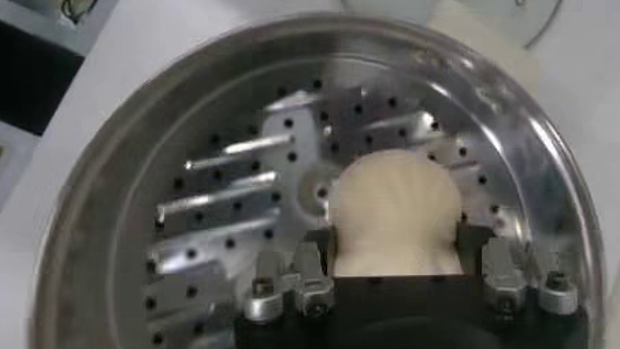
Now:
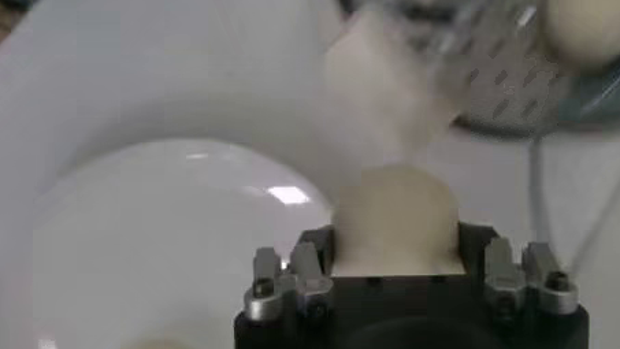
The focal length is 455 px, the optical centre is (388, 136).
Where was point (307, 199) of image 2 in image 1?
out of view
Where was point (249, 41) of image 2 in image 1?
out of view
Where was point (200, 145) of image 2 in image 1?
out of view
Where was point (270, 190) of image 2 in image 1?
out of view
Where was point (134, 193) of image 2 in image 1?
out of view
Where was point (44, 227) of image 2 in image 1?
out of view
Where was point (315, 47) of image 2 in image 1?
hidden
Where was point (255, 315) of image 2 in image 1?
on the gripper
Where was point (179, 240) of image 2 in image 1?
out of view
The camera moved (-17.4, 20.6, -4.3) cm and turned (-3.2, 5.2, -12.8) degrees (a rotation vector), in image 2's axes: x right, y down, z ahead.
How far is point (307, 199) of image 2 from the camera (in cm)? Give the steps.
Same point in image 1: out of view, so can't triangulate
Depth by eye ≈ 42.8 cm
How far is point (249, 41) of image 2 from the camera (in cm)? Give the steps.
Same point in image 1: out of view, so can't triangulate
Depth by eye ≈ 43.6 cm
